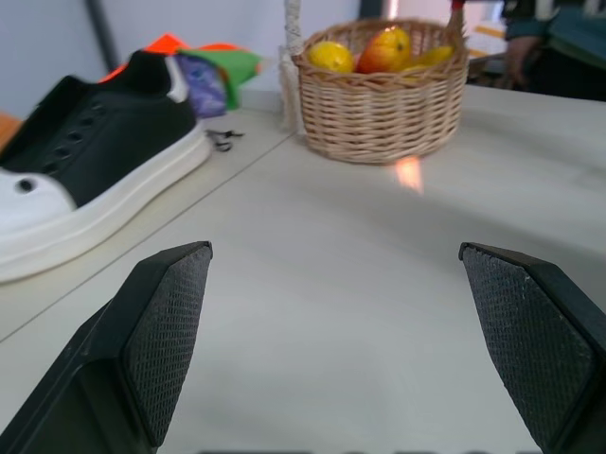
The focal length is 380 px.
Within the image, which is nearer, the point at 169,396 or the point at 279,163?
the point at 169,396

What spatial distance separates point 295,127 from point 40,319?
1.165ft

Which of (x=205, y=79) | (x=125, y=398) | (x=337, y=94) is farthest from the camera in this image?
(x=205, y=79)

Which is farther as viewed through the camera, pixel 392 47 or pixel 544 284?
pixel 392 47

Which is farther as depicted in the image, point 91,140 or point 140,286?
point 91,140

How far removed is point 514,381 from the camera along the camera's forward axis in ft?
0.256

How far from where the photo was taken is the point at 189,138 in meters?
0.409

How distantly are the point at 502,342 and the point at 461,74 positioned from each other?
0.385 meters

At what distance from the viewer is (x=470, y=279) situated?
0.327 feet

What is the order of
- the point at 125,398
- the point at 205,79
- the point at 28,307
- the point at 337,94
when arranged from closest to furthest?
1. the point at 125,398
2. the point at 28,307
3. the point at 337,94
4. the point at 205,79

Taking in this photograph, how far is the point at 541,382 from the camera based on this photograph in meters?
0.069

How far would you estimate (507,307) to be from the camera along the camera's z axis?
81mm

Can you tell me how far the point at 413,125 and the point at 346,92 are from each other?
81 mm

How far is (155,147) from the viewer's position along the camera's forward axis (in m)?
0.369

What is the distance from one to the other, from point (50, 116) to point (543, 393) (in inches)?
14.66

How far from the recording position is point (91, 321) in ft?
0.213

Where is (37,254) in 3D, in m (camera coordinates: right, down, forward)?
(-0.210, 0.022, 0.294)

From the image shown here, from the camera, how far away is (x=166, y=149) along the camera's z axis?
0.381 meters

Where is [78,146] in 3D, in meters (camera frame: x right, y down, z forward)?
(-0.187, -0.068, 0.311)

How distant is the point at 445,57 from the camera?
400mm

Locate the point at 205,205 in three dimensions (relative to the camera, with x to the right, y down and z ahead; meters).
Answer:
(-0.096, -0.022, 0.371)

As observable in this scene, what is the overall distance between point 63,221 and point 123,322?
0.956 feet

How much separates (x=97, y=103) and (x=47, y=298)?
6.58 inches
